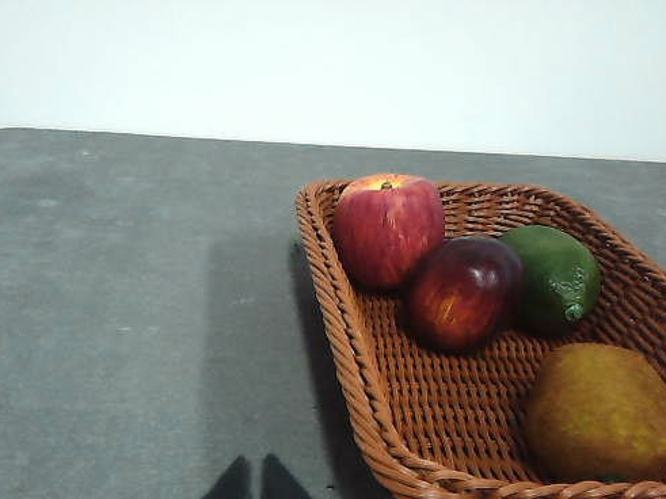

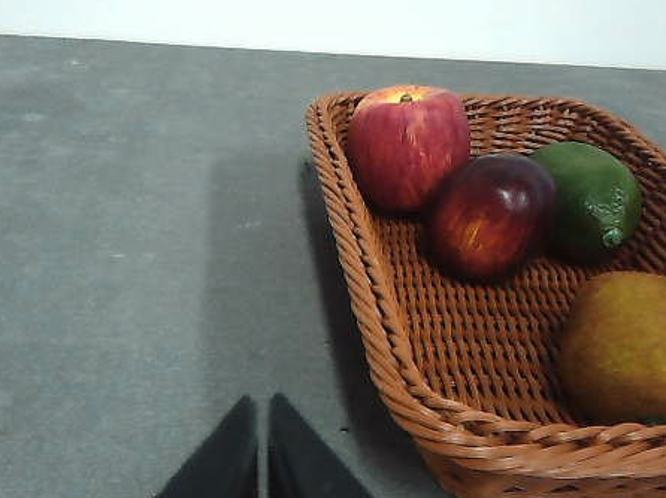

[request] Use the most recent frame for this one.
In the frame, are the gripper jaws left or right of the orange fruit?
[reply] left
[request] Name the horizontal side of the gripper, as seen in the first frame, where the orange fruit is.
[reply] right
